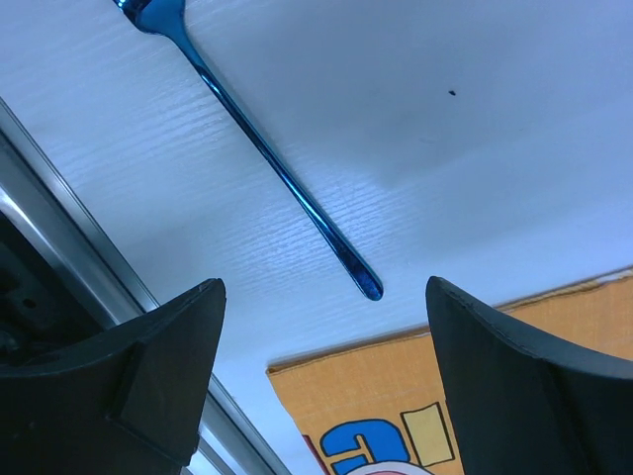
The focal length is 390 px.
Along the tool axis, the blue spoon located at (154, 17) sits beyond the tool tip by 7.5 centimeters.
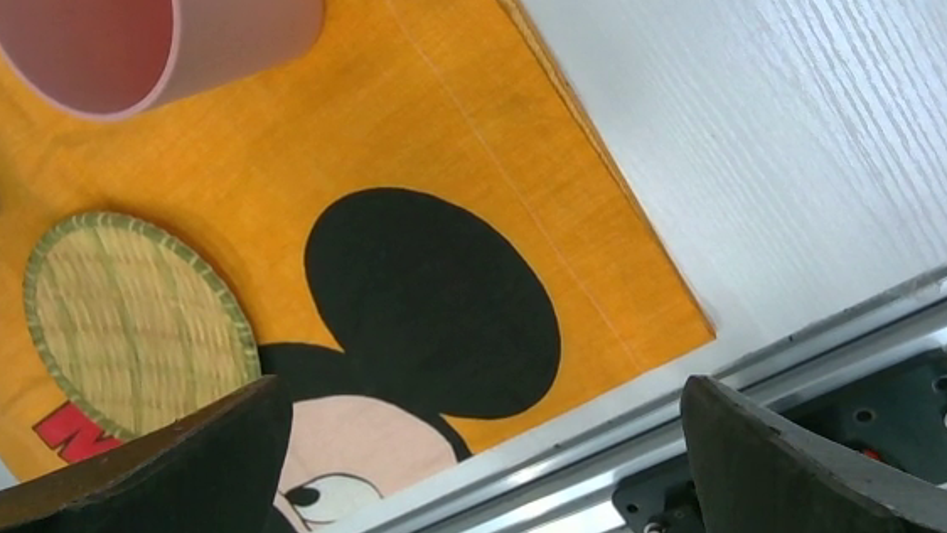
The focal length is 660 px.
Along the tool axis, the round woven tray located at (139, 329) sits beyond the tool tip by 19.1 centimeters.
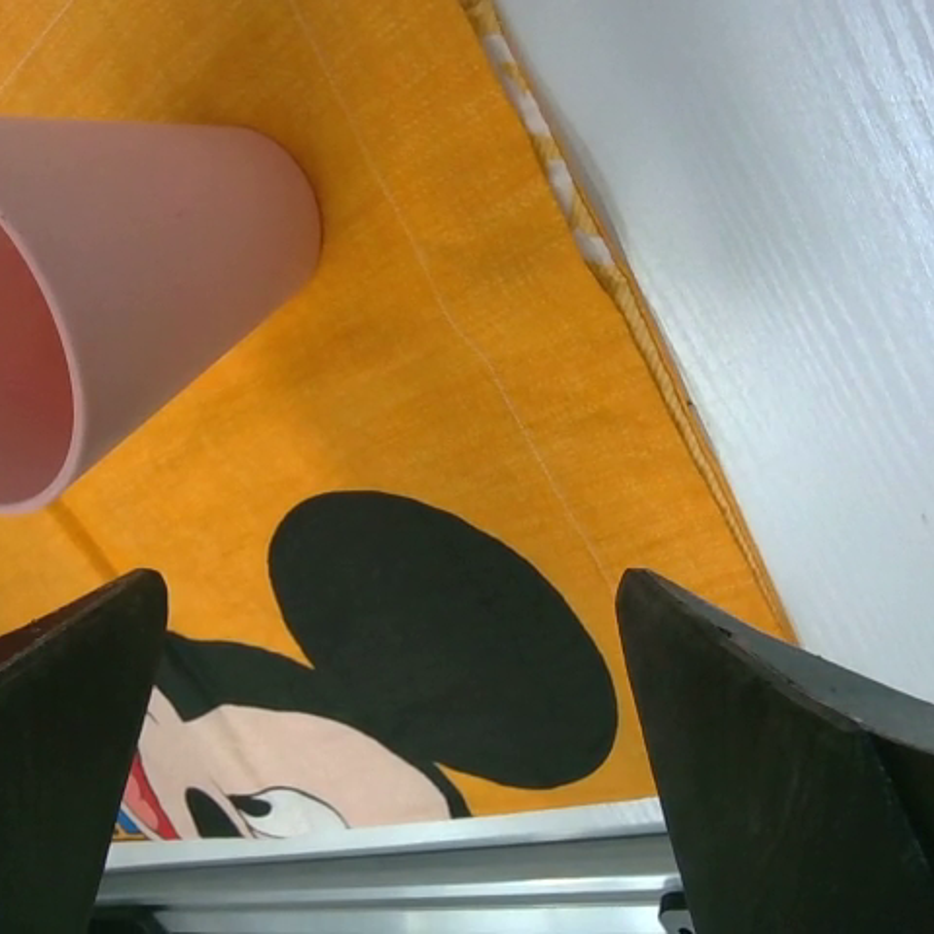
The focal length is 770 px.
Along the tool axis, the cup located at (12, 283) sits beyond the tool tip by 9.8 centimeters.
